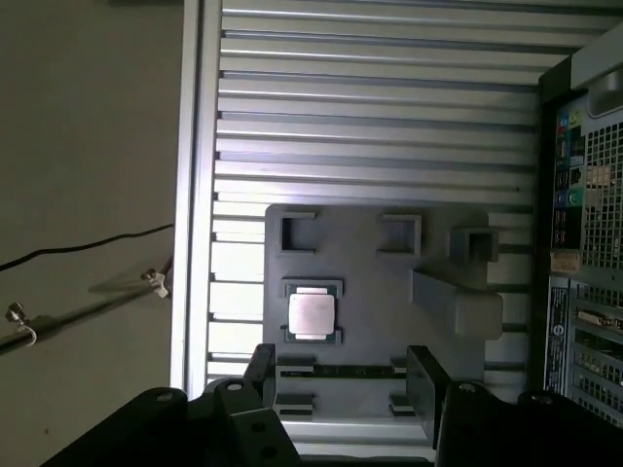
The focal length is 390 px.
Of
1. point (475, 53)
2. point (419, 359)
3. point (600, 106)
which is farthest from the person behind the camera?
point (475, 53)

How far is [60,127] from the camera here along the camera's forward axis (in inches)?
47.66

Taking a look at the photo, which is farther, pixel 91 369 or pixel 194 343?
pixel 91 369

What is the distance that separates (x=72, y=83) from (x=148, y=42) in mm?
274

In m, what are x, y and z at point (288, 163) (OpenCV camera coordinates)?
(-0.023, -0.073, 0.378)

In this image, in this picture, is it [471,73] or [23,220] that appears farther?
[23,220]

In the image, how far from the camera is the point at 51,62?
1209 millimetres

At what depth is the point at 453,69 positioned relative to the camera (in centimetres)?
37.8

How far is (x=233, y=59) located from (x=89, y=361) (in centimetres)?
120.9

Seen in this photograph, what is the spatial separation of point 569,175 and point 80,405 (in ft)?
4.766

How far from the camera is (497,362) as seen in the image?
382 mm

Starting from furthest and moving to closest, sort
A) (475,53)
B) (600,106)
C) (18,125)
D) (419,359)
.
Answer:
(18,125), (475,53), (600,106), (419,359)

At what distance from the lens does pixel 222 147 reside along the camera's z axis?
37.7cm

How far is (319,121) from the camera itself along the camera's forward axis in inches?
14.89

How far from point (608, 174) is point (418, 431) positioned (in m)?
0.285

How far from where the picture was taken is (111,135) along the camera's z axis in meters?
1.214

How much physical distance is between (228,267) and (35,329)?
0.285 m

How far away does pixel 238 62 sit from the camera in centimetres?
37.6

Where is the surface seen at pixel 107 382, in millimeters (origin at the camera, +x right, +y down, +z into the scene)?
(-660, 468, 1228)

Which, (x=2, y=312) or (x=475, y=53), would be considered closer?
(x=475, y=53)

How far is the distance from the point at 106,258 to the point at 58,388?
453 mm

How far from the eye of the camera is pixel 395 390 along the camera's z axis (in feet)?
1.233

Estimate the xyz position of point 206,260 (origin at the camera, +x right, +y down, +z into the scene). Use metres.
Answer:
(-0.104, 0.022, 0.379)
